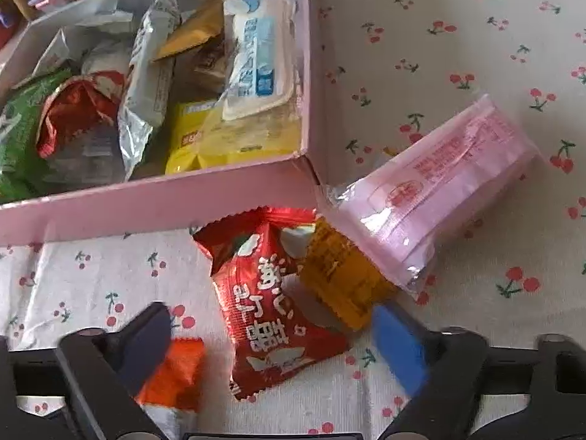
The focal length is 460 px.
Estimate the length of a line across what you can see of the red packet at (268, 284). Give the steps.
Physical size ~ 6.8 cm
Edges: (250, 211), (292, 376)
Apparent size = sqrt((292 - 250)**2 + (376 - 211)**2) = 170 px
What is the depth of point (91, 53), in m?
0.309
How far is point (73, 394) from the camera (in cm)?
6.9
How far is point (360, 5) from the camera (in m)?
0.275
